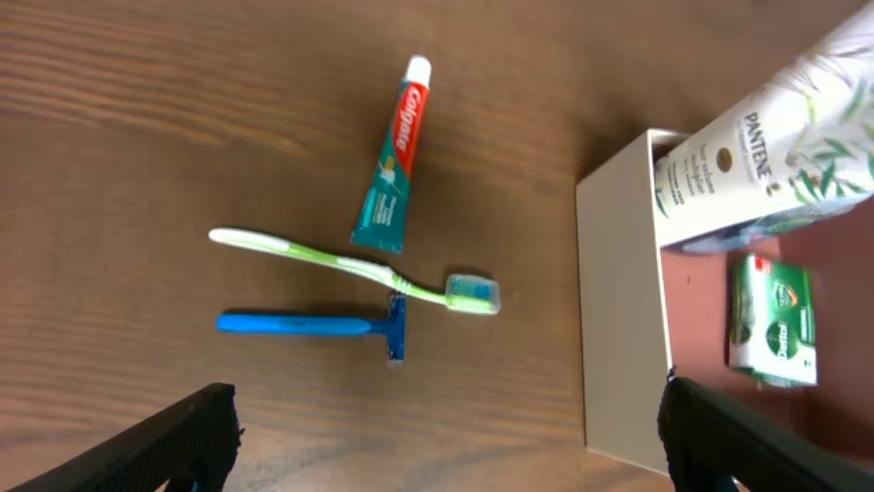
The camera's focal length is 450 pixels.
Fingertips to the green packet at (772,334), what's the distance? Give it in meters.

The fingertips are 0.327 m from the green packet at (772,334).

Fingertips to the toothbrush at (471,295), what's the distance? Give it in meters.

The fingertips are 0.202 m from the toothbrush at (471,295).

Fingertips to the toothpaste at (377,233), what's the distance? Give it in meters.

The fingertips are 0.214 m from the toothpaste at (377,233).

